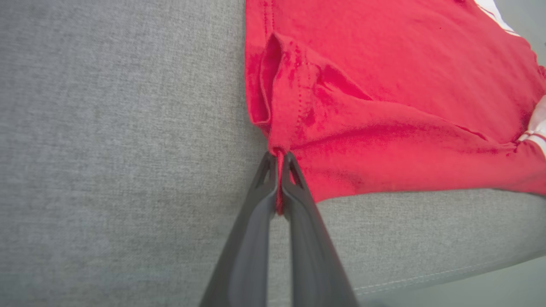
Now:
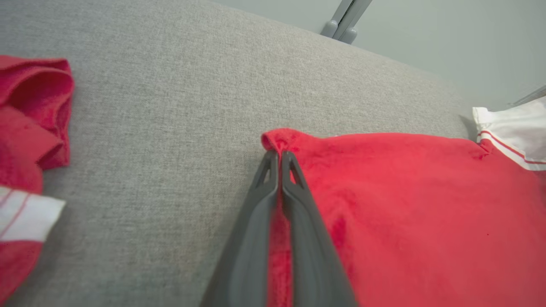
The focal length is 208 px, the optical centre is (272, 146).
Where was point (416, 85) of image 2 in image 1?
out of view
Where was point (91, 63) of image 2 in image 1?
out of view
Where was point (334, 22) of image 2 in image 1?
out of view
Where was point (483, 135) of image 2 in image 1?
out of view
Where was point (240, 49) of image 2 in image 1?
out of view
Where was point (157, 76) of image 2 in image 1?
out of view
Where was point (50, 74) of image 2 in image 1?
out of view
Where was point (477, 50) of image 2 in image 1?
out of view
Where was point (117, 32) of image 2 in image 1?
out of view
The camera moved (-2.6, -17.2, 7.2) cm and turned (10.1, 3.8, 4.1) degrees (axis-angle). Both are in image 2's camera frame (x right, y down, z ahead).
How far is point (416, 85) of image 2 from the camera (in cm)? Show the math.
Match in image 1: out of view, so can't triangulate
Depth by eye ~ 27.7 cm
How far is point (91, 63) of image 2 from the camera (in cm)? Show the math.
Match in image 1: out of view, so can't triangulate
Depth by eye ~ 12.4 cm
